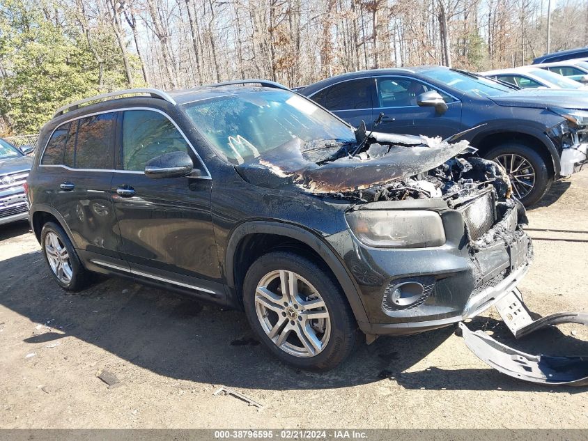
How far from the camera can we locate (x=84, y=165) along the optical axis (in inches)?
175

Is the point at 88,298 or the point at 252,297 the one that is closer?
the point at 252,297

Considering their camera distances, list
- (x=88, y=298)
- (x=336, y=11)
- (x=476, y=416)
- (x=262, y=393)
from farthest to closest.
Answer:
(x=336, y=11), (x=88, y=298), (x=262, y=393), (x=476, y=416)

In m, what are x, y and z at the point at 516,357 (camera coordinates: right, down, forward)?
(1.35, 0.83, 2.88)

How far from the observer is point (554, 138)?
18.6 ft

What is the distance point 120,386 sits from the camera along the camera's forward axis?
3.35 metres

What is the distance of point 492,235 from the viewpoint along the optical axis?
3.02 meters

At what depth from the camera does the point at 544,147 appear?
5.87m

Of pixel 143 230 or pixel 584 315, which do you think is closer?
pixel 584 315

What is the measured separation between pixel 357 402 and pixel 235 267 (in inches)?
47.4

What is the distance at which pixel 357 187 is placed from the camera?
2.76m

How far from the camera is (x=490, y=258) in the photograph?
2896 millimetres

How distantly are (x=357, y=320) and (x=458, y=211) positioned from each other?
87cm

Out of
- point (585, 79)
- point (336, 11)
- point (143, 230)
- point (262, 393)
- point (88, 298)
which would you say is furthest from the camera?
point (336, 11)

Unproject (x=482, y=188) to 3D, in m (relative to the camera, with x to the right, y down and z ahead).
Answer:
(1.32, -0.22, 3.31)

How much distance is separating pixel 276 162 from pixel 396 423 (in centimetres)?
175

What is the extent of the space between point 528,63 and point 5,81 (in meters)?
40.6

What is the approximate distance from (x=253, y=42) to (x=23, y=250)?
22.2 metres

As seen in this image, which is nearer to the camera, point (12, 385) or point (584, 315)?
point (584, 315)

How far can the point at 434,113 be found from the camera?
21.4ft

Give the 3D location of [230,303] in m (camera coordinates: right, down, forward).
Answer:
(-0.46, 0.60, 3.46)

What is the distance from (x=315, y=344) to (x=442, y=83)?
191 inches

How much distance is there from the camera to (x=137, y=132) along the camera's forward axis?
13.0ft
